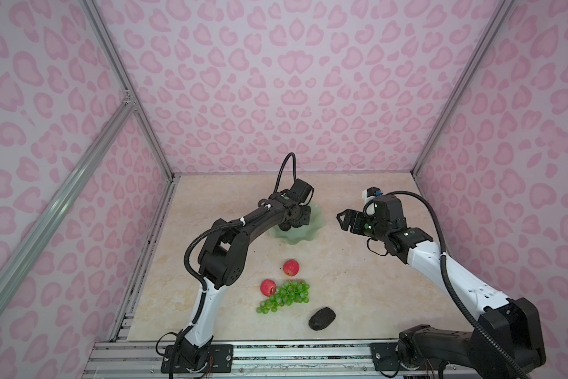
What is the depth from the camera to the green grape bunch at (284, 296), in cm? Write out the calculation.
Edges: (259, 303), (309, 288)
Physical span ≈ 16.9 cm
Span in pixels = √((309 − 259)² + (303 − 288)²) = 52 px
Focal length ≈ 260 px
Depth = focal length × physical span ÷ span in pixels = 260 × 16.9 ÷ 52 = 84.5 cm
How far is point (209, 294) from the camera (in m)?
0.589
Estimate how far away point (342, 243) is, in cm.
99.5
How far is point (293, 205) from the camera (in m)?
0.736
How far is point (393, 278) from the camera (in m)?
0.908
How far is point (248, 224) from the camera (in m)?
0.603
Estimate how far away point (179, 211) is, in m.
1.105
